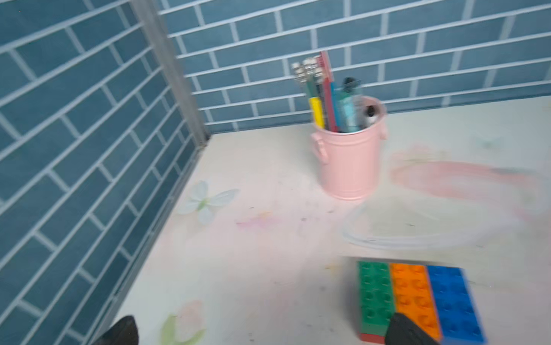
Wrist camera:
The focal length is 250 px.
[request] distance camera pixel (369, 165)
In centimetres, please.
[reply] Roughly 37.3 cm
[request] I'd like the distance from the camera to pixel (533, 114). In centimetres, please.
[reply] Roughly 44.8 cm
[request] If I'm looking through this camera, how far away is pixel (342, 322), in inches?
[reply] Roughly 11.1 in
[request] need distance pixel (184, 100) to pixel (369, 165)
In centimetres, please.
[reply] Roughly 46.1 cm
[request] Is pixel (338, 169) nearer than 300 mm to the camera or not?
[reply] Nope
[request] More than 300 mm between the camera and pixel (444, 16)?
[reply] Yep
